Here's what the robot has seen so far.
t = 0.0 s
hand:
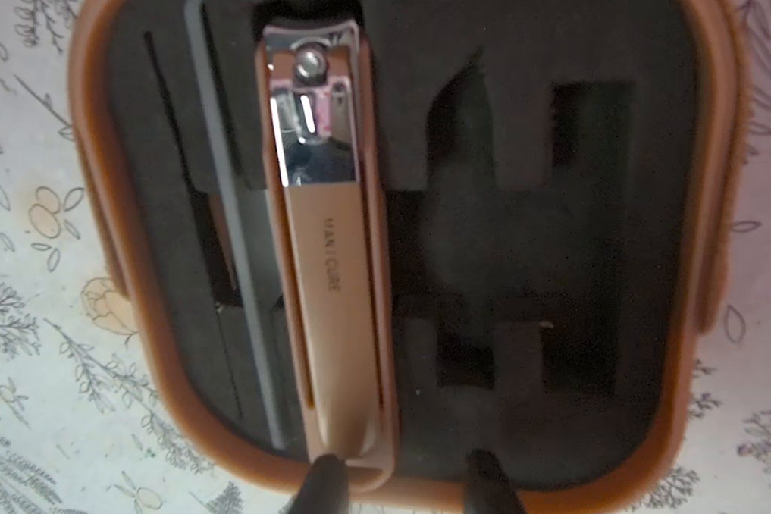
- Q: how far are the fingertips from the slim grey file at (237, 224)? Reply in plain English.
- From the fingertips, the distance to the slim grey file at (237, 224) comes to 57 millimetres.
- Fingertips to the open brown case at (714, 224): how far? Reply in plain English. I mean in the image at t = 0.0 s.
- The open brown case at (714, 224) lies roughly 69 millimetres from the fingertips.
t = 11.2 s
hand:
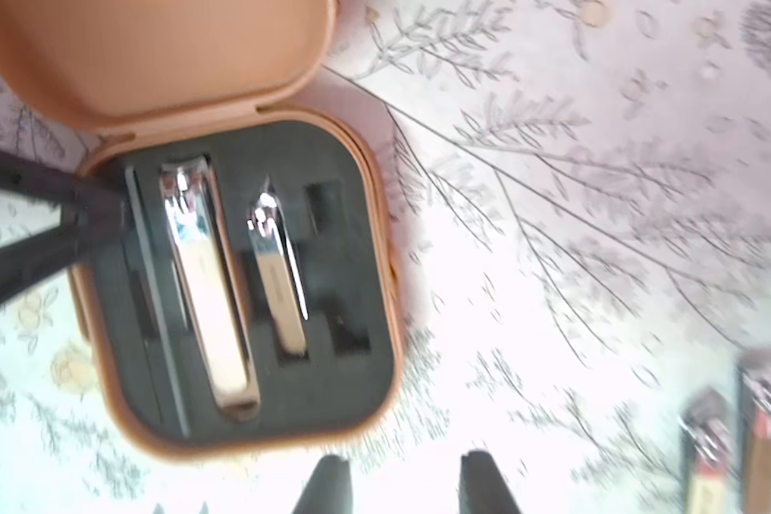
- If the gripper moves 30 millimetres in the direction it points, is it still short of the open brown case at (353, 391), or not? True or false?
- True.
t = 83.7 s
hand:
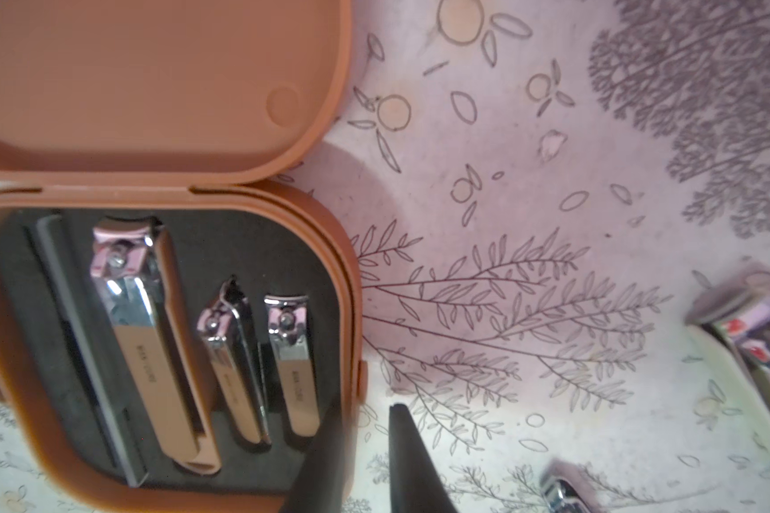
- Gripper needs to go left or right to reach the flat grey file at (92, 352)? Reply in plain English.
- To line up with the flat grey file at (92, 352), the gripper must shift left.
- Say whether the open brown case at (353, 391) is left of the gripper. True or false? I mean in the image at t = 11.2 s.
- True.
